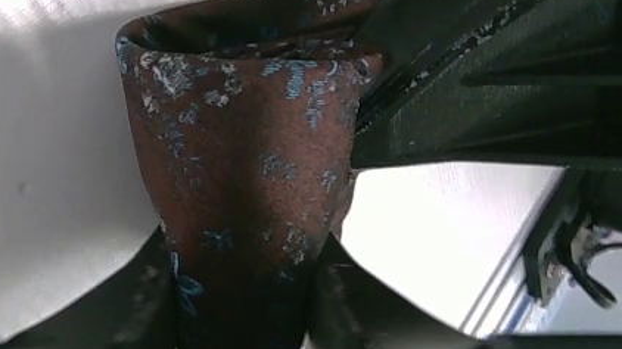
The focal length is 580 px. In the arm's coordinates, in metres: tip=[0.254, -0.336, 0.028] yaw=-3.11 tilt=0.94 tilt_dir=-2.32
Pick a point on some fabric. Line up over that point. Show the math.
Fabric: pixel (239, 171)
Where the gripper would land: (202, 214)
Error right in the image ~ -0.031 m (as if seen from straight overhead; perspective puts the point's pixel right of the landing spot)
Error up in the image ~ 0.029 m
Image right, in the arm's axes = (cos(yaw), sin(yaw)) = (cos(-3.11), sin(-3.11)) = (-1.000, -0.032)
Image up, in the arm's axes = (-sin(yaw), cos(yaw)) = (0.032, -1.000)
Move = error right * image right + error up * image up = -0.031 * (-1.000, -0.032) + 0.029 * (0.032, -1.000) = (0.032, -0.028) m
Target = tip + move = (0.254, -0.336) + (0.032, -0.028) = (0.286, -0.364) m
Distance to move = sqrt(0.032**2 + (-0.028)**2) = 0.043 m
Lined up before moving (within 0.02 m)? 0.043 >= 0.02, so no
